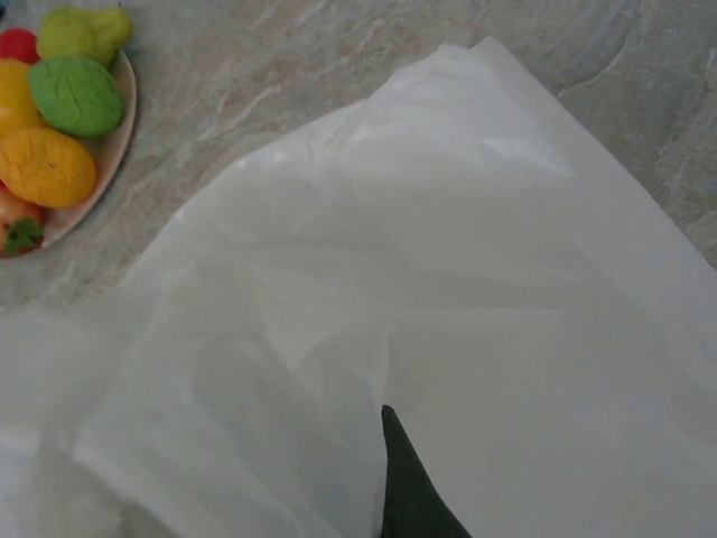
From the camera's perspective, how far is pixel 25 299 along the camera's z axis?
0.406 meters

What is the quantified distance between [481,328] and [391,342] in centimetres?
5.2

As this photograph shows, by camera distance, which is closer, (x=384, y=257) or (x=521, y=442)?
(x=521, y=442)

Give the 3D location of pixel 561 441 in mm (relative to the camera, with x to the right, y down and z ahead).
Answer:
(99, 85, 216)

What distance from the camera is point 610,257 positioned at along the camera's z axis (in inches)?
9.19

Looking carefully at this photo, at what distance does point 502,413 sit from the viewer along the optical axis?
23.0cm

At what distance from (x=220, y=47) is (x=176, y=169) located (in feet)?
0.411

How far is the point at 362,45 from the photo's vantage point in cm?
34.3

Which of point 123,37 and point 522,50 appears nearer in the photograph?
point 522,50

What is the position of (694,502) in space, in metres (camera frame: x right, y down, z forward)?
(0.141, 0.099, 0.185)

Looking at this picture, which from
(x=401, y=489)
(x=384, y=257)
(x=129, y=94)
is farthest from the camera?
(x=129, y=94)

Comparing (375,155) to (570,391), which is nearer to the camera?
(570,391)

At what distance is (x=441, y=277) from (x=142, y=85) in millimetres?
365

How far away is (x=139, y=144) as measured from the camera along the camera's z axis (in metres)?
0.407

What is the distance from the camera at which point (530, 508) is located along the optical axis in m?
0.211

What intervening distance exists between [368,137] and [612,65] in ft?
0.513

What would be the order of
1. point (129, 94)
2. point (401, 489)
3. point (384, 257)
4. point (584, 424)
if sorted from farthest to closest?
point (129, 94)
point (384, 257)
point (584, 424)
point (401, 489)

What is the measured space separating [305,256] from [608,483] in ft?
0.702

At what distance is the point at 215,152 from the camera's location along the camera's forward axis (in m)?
0.368

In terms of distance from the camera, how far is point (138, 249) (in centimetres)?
37.1

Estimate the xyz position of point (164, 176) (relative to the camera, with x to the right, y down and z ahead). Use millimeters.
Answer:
(-174, -82, 383)

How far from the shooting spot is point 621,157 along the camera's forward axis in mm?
249
